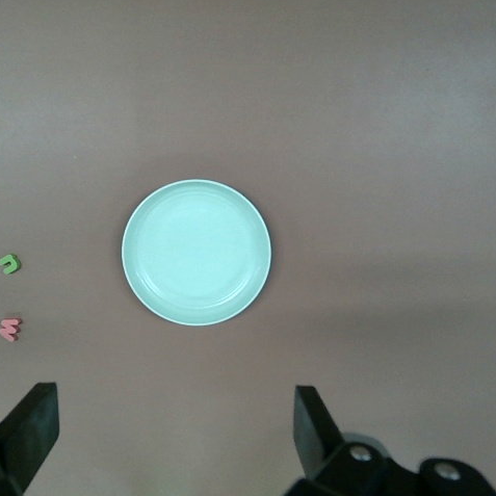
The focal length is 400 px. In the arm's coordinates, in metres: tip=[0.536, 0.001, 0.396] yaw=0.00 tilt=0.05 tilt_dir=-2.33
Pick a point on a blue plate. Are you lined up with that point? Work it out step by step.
Blue plate: at (196, 238)
Spot straight below the gripper: (205, 247)
Gap right in the image ~ -0.013 m
Gap up in the image ~ 0.013 m
Image right, in the arm's axes = (cos(yaw), sin(yaw)) = (cos(0.00), sin(0.00)) = (1.000, 0.000)
Image up, in the arm's axes = (-sin(yaw), cos(yaw)) = (0.000, 1.000)
Move = gap right * image right + gap up * image up = -0.013 * (1.000, 0.000) + 0.013 * (0.000, 1.000) = (-0.013, 0.013) m
Goal = tip + move = (0.536, 0.001) + (-0.013, 0.013) = (0.523, 0.014) m
Distance to move = sqrt((-0.013)**2 + 0.013**2) = 0.018 m
Lined up (within 0.02 m)? 0.018 < 0.02, so yes
